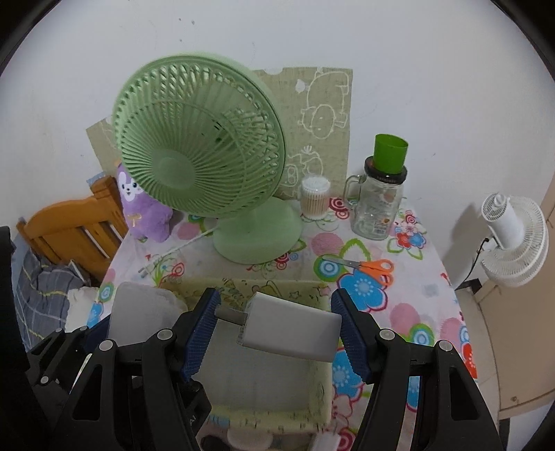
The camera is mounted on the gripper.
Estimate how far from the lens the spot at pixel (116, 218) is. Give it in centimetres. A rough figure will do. 47
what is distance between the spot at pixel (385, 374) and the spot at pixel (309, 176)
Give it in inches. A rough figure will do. 15
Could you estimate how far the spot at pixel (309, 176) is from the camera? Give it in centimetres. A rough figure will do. 41
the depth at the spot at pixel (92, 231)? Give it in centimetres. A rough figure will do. 52
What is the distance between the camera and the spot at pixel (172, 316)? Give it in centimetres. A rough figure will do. 13
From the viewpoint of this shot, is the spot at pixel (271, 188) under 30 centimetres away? yep
